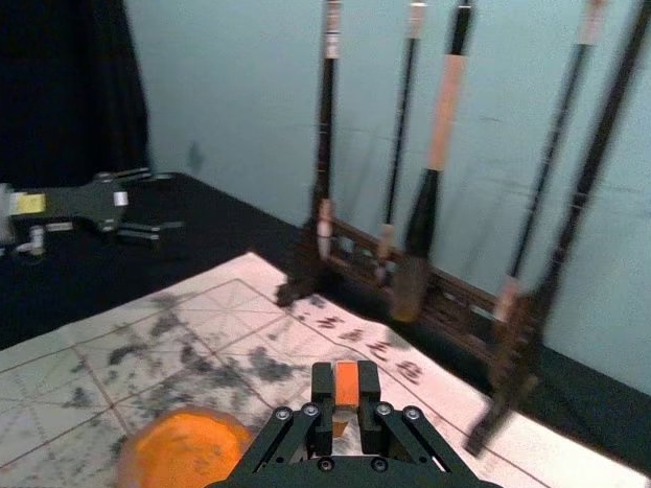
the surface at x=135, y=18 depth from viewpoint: 87 cm
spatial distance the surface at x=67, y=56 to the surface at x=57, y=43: 3 cm
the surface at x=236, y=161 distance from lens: 75 cm
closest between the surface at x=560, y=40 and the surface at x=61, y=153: the surface at x=560, y=40
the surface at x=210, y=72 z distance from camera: 73 cm
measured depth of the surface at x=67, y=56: 82 cm
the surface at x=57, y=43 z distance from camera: 80 cm
